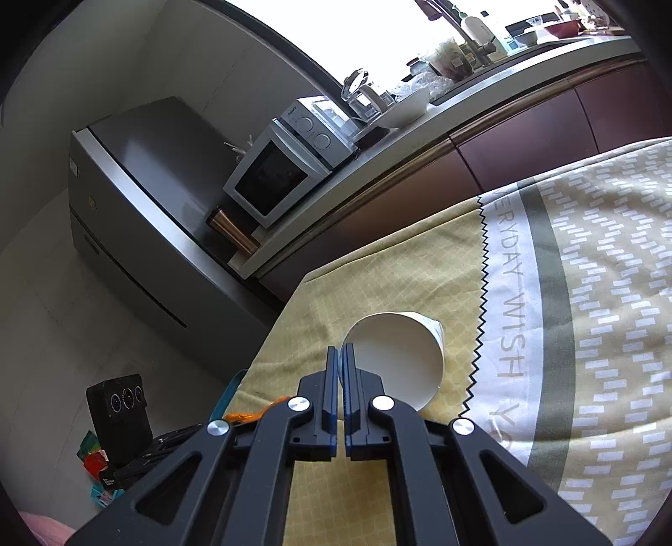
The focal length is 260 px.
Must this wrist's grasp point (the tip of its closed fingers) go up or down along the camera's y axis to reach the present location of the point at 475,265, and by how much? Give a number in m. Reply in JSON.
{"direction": "up", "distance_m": 0.060}

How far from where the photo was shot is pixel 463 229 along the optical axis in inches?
9.90

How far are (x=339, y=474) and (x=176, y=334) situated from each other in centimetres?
135.4

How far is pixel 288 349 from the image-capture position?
14.44 inches

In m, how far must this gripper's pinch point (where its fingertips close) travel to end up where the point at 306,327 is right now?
0.25

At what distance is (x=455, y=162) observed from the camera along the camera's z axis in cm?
44.0

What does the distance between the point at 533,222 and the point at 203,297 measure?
95.0 cm

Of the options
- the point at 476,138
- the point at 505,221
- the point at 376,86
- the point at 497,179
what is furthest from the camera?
the point at 376,86

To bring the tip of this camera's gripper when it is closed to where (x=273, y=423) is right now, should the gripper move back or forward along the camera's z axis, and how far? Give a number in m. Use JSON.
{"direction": "back", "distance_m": 0.060}

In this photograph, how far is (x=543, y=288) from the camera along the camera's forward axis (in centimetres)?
14.3

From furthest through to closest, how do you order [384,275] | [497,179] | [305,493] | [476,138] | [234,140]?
[234,140]
[497,179]
[476,138]
[384,275]
[305,493]

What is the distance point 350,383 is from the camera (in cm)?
9.3

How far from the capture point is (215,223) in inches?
30.00

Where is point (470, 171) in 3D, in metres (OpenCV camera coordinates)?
(0.274, -0.248, 0.443)

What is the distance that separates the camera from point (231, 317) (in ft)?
2.91

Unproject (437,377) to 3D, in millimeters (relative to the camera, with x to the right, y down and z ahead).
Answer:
(57, 50, 135)

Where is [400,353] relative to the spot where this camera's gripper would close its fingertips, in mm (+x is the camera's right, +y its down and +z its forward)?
(33, -2, 7)

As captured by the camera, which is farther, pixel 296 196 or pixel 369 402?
pixel 296 196

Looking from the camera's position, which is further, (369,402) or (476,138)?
(476,138)

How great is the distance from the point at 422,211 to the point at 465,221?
1.012 feet

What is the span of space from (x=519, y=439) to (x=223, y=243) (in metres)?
0.94

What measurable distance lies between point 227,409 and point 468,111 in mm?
692

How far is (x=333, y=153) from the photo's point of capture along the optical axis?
2.259 feet

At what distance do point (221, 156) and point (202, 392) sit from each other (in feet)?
4.49

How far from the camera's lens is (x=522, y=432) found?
99mm

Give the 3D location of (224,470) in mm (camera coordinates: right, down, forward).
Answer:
(-32, 51, 55)

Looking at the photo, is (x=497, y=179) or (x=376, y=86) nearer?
(x=497, y=179)
